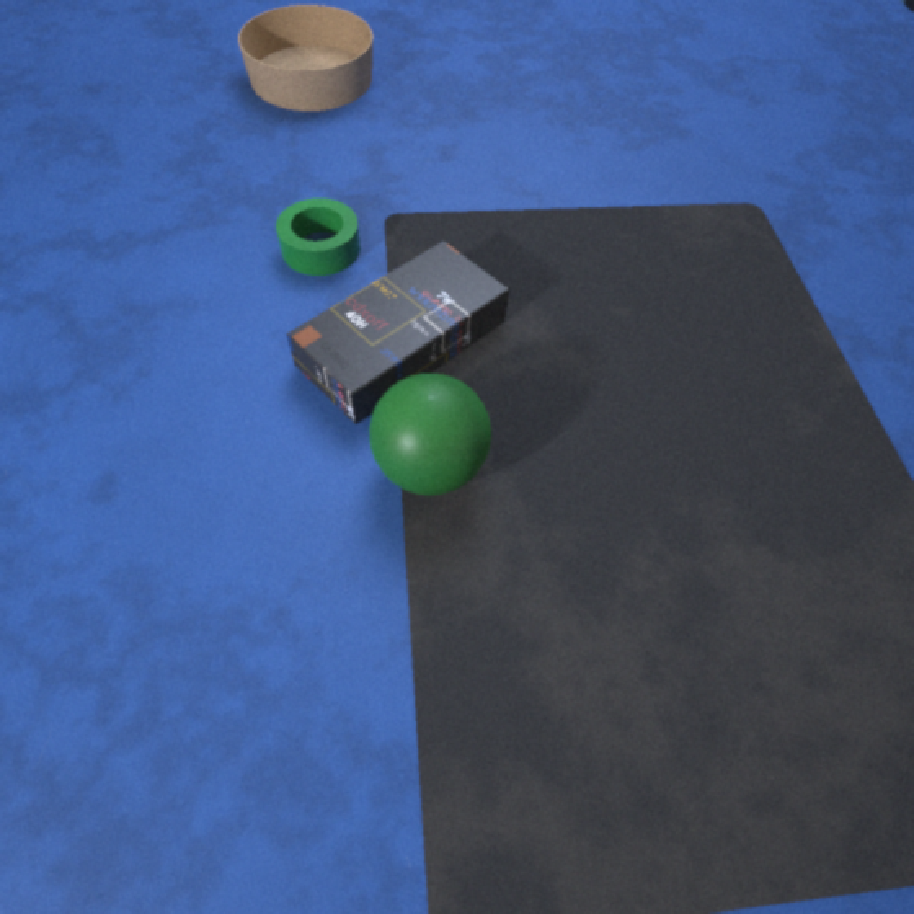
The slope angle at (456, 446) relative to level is 50°.
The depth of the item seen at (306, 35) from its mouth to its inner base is 0.029 meters.
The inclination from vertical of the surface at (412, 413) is 68°.
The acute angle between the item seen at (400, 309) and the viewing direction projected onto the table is 43°.
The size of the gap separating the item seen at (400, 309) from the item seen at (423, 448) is 0.016 meters.
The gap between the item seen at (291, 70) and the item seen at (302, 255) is 0.131 meters.
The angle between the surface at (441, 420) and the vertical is 67°.
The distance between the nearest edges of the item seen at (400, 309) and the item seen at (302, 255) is 0.043 meters.
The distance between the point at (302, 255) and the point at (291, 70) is 0.180 meters.
